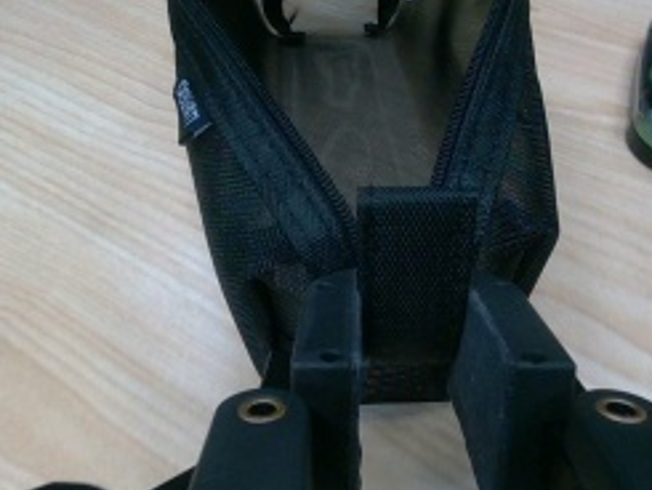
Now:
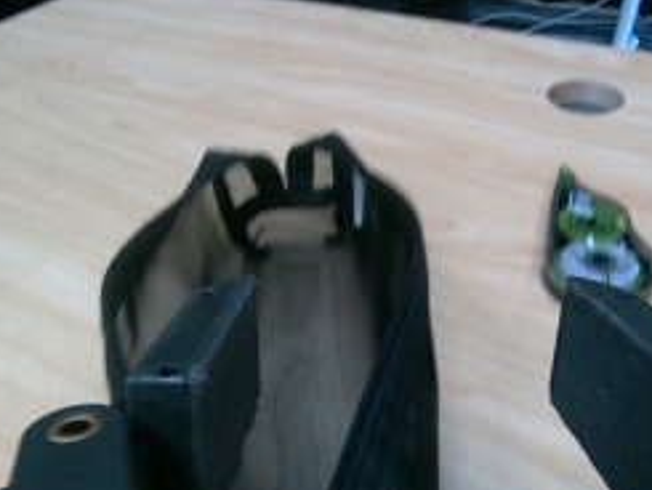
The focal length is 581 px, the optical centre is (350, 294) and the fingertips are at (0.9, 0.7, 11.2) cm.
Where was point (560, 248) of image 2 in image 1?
out of view
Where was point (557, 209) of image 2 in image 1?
[648, 63]
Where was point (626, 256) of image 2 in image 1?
out of view
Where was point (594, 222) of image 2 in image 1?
out of view
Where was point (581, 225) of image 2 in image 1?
out of view
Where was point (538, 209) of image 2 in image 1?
[622, 66]
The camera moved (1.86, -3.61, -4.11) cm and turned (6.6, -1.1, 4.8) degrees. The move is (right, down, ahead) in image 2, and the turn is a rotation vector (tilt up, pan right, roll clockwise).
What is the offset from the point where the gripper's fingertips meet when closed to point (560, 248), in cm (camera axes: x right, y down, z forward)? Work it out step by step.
Same point in image 1: out of view, so can't triangulate
Depth by eye ≈ 26.7 cm
Right of the camera = (x - centre x) * depth / focal length = (560 - 350) * 26.7 / 581 = 9.7 cm
Down from the camera = (y - centre y) * depth / focal length = (248 - 294) * 26.7 / 581 = -2.1 cm
Offset = (right, down, depth) - fingertips = (9.7, -2.1, 26.7) - (0.9, 0.7, 11.2) = (8.8, -2.8, 15.5) cm
Between the fingers? no
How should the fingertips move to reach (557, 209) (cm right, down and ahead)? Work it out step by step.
Same point in image 1: (648, 63)
Lens distortion: small
With the camera's turn undone = (648, 63) rotated by (-6.6, 1.1, -4.8) degrees = (633, 112)
Parallax in y = 112 - 209 = -97 px
Pixels from centre = 112 - 294 = -182 px
Depth = (focal length * move down - pixels from centre * move ahead) / parallax = (581 * (-3.61) - (-182) * (-4.11)) / (-97) = (-2097.41 - 748.02) / (-97) = -2845.43 / (-97) = 29.3 cm
Right of the camera = (x - centre x) * depth / focal length = (557 - 350) * 29.3 / 581 = 10.4 cm
Down from the camera = (y - centre y) * depth / focal length = (209 - 294) * 29.3 / 581 = -4.3 cm
Offset = (right, down, depth) - fingertips = (10.4, -4.3, 29.3) - (0.9, 0.7, 11.2) = (9.5, -5.0, 18.1) cm
Between the fingers? no
